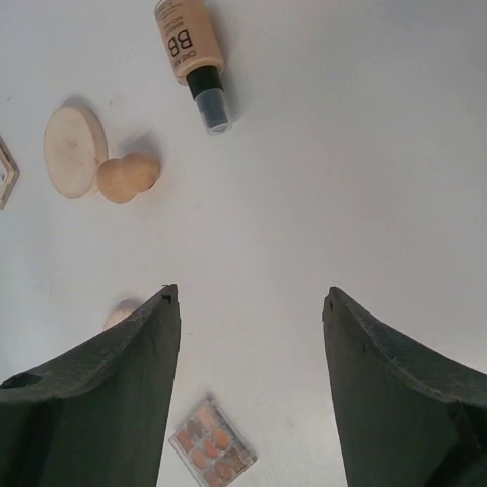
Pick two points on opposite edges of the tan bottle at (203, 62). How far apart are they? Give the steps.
True size: about 3.6 cm
Edge pixels: (173, 72), (222, 56)
Size in pixels = sqrt((222 - 173)^2 + (72 - 56)^2) = 52 px
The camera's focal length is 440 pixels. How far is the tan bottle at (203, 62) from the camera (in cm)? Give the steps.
Distance = focal length * true size / size in pixels = 440 * 3.6 / 52 = 30.5 cm
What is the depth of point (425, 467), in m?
0.06
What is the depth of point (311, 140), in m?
0.29
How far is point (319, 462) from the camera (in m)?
0.32
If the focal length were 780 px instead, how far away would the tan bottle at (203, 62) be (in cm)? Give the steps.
Distance = focal length * true size / size in pixels = 780 * 3.6 / 52 = 54.0 cm
